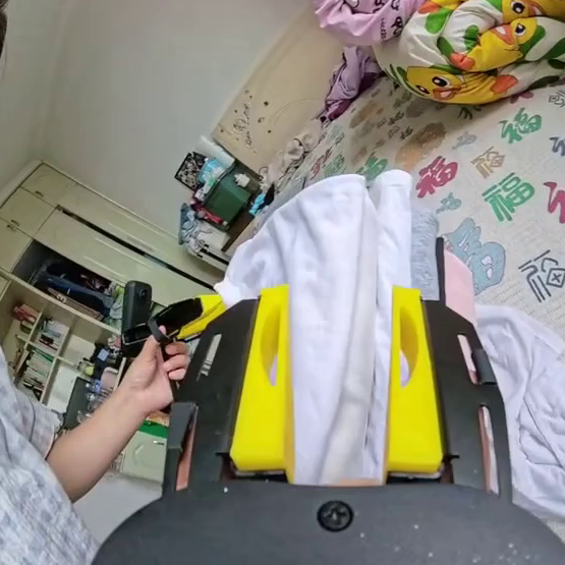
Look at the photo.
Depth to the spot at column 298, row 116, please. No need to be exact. Approximately 2.78 metres
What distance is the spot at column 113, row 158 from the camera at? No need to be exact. Approximately 3.36 metres
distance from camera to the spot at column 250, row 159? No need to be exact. Approximately 3.24 metres
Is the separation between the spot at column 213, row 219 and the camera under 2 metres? Nope
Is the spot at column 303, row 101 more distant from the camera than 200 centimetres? Yep
